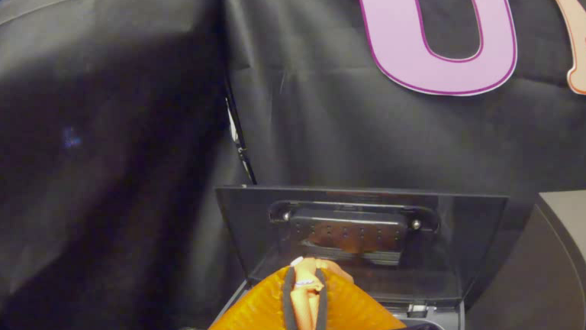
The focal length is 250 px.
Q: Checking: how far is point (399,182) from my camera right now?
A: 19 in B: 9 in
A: A: 19 in
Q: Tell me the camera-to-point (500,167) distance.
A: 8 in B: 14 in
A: B: 14 in
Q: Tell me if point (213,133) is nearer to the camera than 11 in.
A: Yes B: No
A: B: No
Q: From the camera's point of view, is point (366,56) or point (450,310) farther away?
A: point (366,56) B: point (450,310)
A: A: point (366,56)
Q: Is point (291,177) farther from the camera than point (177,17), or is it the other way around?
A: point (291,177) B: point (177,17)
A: A: point (291,177)
